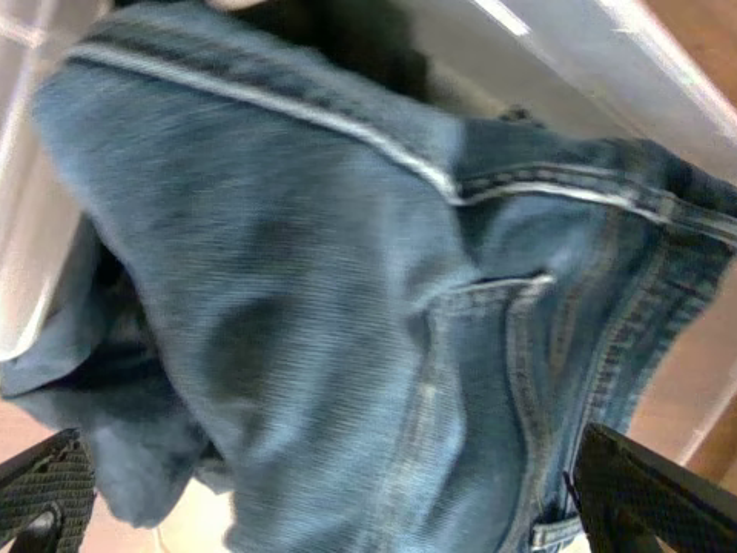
Of the two, the spot at x=713, y=315 and the spot at x=462, y=152, which is closest to the camera?
Answer: The spot at x=462, y=152.
Of the two, the spot at x=731, y=77 and the spot at x=673, y=334, which is closest to the camera?
Answer: The spot at x=673, y=334.
How far from the camera would you say the spot at x=109, y=349 is?
Answer: 20.3cm.
What distance is the spot at x=484, y=129 from the camera at?
Answer: 18.9cm.
What depth would a depth sensor at the camera report for the spot at x=559, y=195?
Answer: 19.7cm.
What is the direct line distance between the spot at x=462, y=152 and the spot at x=109, y=349?
Answer: 16.3cm.
